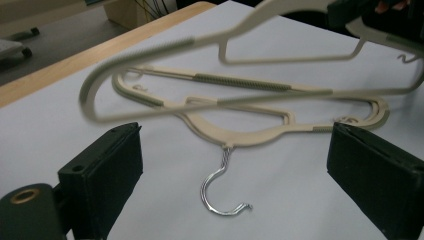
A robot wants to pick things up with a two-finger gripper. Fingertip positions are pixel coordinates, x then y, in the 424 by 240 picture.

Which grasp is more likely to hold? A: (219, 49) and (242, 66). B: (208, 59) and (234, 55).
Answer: B

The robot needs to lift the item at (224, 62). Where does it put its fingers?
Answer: [[211, 61], [235, 57]]

